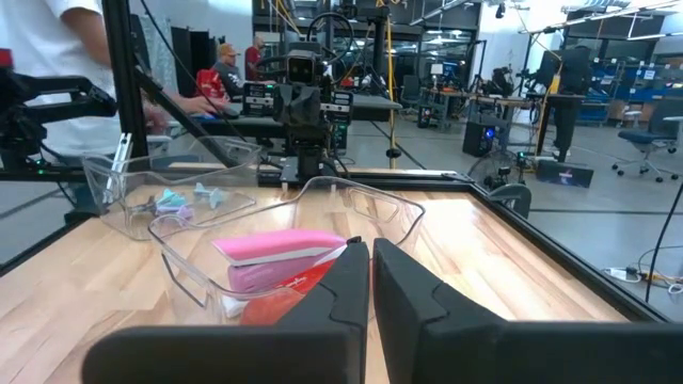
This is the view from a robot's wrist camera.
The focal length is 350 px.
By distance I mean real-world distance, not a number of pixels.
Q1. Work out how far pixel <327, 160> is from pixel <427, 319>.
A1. 70.9 cm

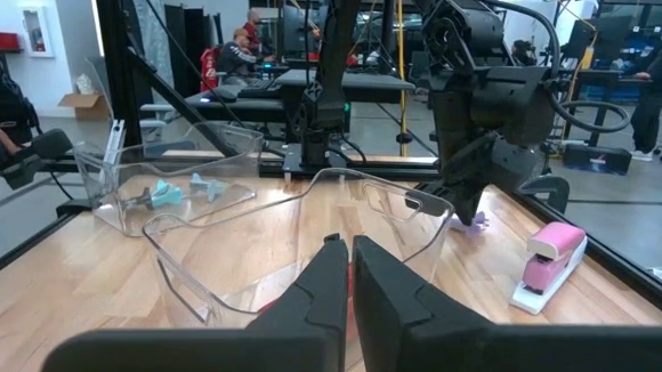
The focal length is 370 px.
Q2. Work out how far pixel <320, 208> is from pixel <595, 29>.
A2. 443.2 cm

